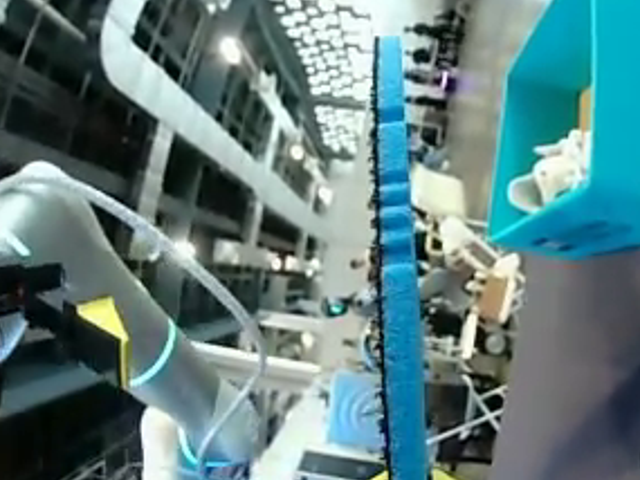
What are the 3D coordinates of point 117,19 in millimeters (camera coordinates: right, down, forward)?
(-2393, -2531, 4642)

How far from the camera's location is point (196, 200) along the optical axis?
283.12 inches

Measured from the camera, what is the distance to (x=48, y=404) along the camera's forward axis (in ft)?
14.823

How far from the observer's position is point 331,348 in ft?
22.079

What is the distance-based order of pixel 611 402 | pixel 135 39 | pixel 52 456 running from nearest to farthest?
pixel 611 402 < pixel 52 456 < pixel 135 39

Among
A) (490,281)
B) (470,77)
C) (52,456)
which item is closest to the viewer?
(490,281)

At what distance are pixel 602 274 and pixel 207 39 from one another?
725.4cm

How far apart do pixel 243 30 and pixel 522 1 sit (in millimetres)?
4627

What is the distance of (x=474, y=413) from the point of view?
264.3 centimetres

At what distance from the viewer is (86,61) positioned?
4.590m

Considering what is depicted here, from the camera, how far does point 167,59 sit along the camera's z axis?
5.844 meters

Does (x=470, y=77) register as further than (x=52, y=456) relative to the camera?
Yes

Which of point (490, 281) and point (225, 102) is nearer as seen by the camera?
point (490, 281)

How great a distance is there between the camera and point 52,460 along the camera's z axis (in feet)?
14.733

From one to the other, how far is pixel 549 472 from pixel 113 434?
253.15 inches

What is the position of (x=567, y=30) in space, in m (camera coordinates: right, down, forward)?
(0.315, -0.298, 0.534)

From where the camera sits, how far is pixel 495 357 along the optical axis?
3.386 metres

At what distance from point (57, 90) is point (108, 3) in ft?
3.593

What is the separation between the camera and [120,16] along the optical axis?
4653 mm

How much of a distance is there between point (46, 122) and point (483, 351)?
4.771m

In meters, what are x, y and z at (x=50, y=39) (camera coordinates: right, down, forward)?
(-2.848, -2.100, 3.986)

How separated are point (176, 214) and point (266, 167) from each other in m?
1.754

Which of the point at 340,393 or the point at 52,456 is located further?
the point at 52,456
